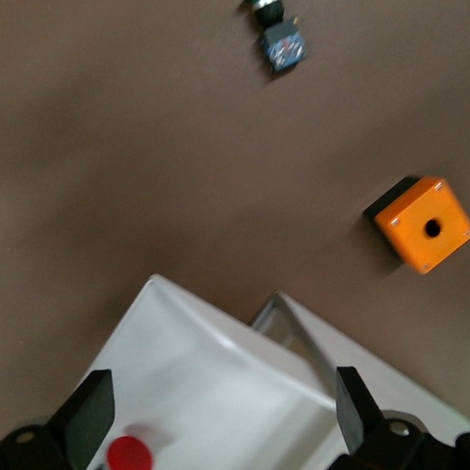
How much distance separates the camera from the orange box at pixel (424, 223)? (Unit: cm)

About 40.0 cm from the camera.

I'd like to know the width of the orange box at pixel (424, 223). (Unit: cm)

roughly 8.3 cm

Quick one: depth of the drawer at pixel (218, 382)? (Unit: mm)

Estimated at 300 mm.

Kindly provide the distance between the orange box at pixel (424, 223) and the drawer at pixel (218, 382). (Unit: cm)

About 26.6 cm, straight-line.

